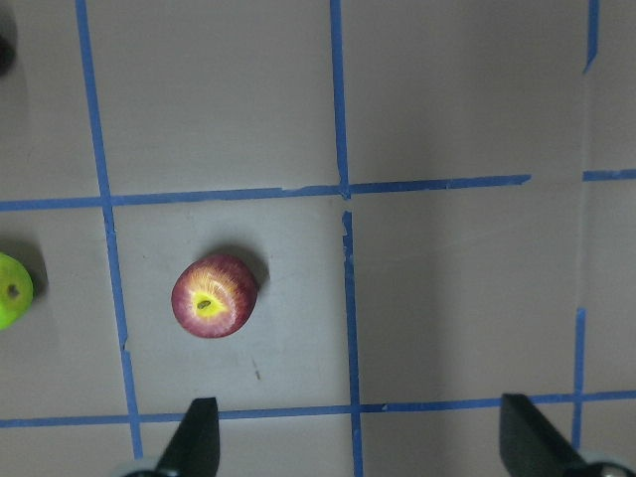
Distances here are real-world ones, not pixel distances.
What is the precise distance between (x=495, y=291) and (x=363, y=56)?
271 mm

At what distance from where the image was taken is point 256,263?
474mm

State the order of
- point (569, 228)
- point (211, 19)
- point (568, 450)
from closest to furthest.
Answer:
point (568, 450) < point (211, 19) < point (569, 228)

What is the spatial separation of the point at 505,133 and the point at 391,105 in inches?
4.54

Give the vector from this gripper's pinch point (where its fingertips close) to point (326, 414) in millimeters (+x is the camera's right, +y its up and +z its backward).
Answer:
(-6, -133, -342)

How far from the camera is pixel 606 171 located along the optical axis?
0.457 m

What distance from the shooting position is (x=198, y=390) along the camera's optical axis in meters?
0.497

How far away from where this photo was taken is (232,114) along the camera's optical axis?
0.447 metres

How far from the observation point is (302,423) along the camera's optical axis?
19.83 inches

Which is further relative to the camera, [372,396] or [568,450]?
[372,396]

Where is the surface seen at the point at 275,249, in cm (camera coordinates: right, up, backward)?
(-4.6, -1.0, -47.1)

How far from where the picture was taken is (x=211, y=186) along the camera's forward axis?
45.9 centimetres

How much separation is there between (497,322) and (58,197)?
0.467 meters

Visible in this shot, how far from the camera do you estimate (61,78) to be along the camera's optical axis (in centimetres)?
44.0

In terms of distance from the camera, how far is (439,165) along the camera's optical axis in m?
0.456

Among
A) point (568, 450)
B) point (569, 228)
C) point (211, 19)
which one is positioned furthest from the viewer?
point (569, 228)

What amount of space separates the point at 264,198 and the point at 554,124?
29.2 cm

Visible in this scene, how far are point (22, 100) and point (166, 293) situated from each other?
0.761 feet

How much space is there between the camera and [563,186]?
1.507 ft

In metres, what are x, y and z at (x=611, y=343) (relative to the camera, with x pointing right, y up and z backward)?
(0.309, -0.110, -0.489)

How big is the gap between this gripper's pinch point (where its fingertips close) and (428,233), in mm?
329

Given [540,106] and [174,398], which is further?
[174,398]

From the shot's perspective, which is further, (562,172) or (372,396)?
(372,396)

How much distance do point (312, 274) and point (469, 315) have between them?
0.170m

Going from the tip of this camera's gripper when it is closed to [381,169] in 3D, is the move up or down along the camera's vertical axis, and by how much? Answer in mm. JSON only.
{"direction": "up", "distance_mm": 128}

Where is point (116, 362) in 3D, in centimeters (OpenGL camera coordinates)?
(-21.7, -13.0, -49.1)

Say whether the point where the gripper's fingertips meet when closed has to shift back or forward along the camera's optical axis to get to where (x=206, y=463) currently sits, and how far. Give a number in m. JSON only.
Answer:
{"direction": "back", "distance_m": 0.028}
